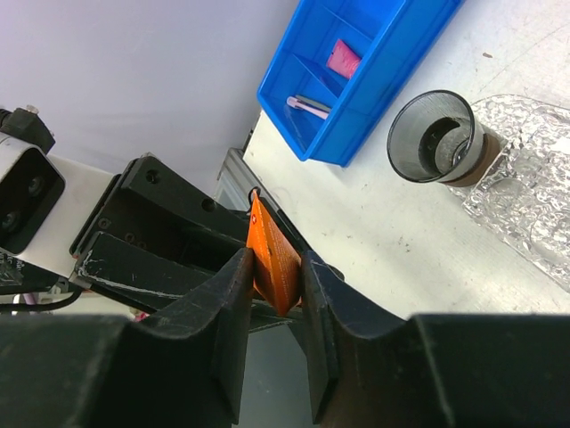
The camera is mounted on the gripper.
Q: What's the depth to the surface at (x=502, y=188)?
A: 318 mm
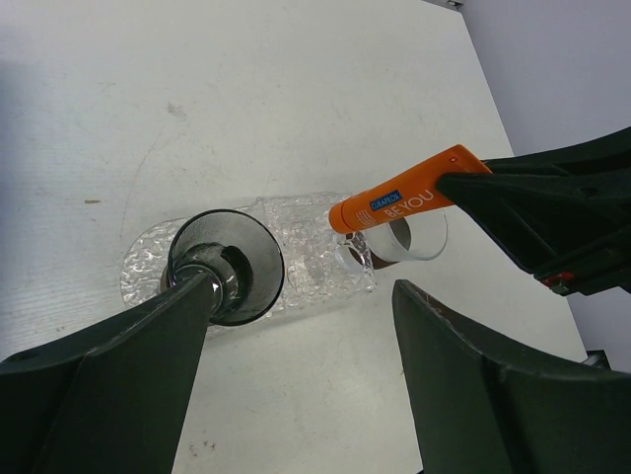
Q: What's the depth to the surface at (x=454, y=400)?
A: 82 mm
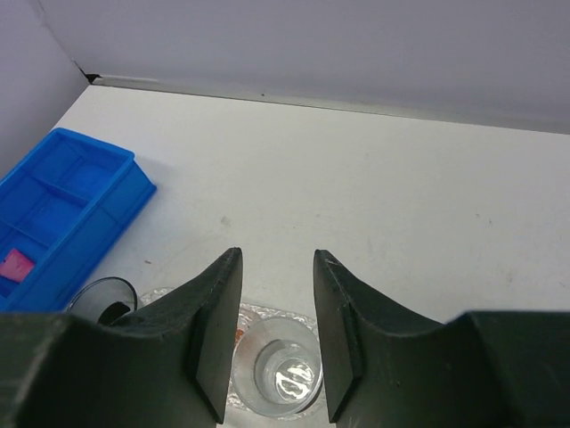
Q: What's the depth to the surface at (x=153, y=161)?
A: 632 mm
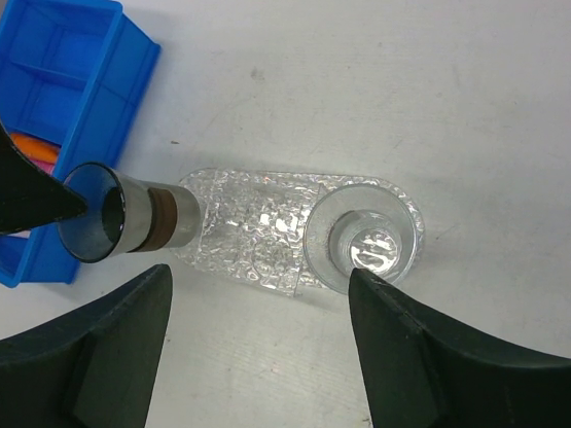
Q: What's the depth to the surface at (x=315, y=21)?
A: 465 mm
